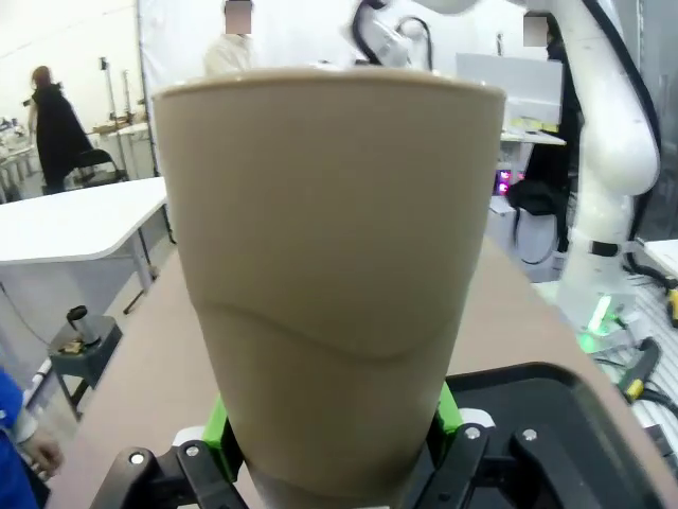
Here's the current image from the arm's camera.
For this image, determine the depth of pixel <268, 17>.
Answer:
About 229.4 centimeters
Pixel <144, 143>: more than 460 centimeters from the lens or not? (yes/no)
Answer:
No
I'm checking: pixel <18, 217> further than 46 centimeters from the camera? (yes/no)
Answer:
Yes
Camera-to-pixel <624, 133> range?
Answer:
About 42.5 centimeters
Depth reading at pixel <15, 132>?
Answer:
About 325.3 centimeters
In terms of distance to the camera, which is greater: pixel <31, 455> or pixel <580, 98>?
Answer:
Pixel <580, 98>
